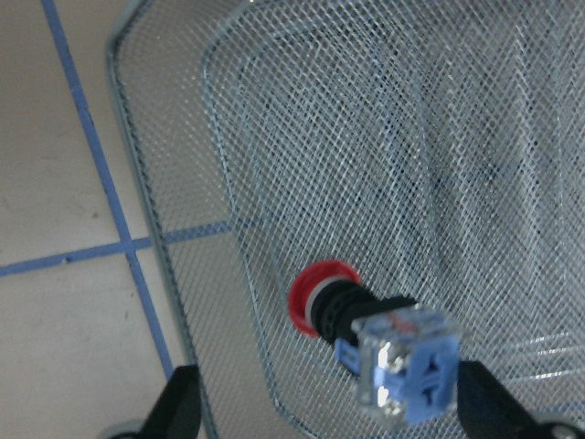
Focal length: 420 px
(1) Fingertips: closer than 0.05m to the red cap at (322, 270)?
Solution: nope
